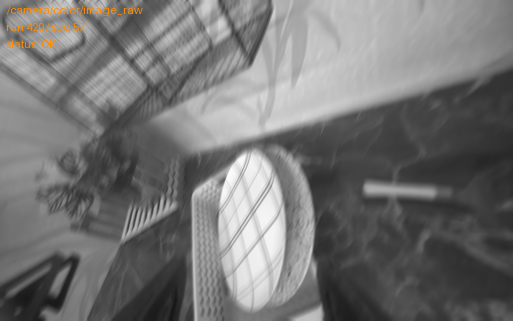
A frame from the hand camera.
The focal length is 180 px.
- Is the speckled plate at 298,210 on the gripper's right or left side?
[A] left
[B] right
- [B]
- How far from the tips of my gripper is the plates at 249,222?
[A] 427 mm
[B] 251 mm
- [B]
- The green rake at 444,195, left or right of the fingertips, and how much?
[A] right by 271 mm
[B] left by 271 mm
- [A]
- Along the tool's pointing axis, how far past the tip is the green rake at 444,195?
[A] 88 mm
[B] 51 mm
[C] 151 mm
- [C]
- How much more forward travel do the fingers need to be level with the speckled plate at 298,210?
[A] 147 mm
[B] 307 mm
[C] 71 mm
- [A]
